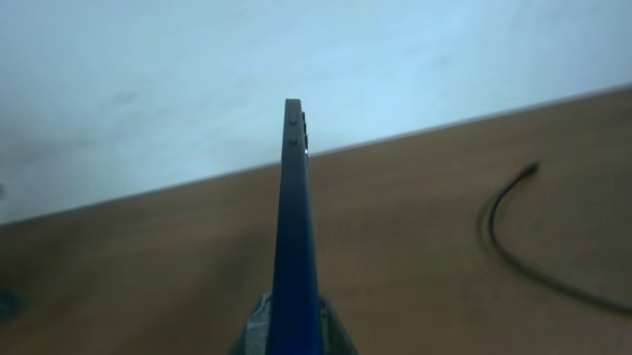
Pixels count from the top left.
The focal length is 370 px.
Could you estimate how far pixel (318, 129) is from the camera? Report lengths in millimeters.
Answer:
552 mm
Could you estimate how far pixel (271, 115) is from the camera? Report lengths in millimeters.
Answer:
539 mm
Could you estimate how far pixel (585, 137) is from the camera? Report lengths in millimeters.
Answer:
452 mm
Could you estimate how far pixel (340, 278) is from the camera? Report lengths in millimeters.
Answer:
393 mm
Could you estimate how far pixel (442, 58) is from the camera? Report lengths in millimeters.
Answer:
479 mm
